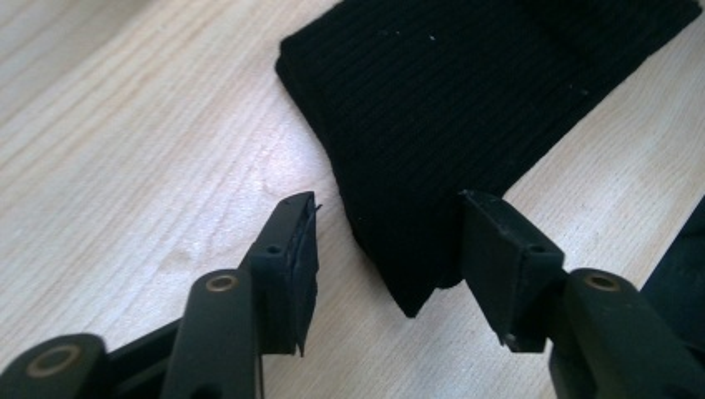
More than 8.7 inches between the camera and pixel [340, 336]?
no
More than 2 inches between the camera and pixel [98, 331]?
yes
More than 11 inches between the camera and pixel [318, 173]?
no
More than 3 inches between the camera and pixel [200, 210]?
yes
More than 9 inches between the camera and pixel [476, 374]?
no
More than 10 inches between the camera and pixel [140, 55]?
no
